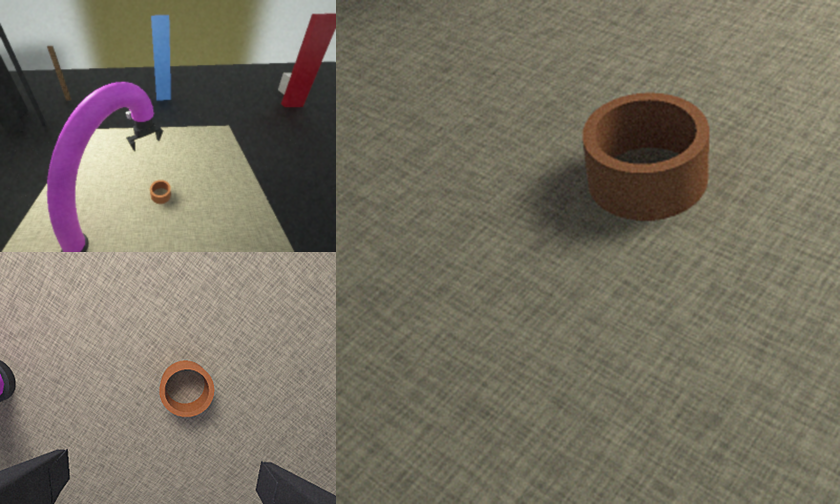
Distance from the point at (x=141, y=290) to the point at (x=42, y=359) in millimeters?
228 millimetres
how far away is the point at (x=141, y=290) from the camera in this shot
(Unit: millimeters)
367 millimetres
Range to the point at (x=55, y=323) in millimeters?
380 millimetres
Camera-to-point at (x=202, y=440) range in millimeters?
422 millimetres
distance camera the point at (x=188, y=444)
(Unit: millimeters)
424 millimetres
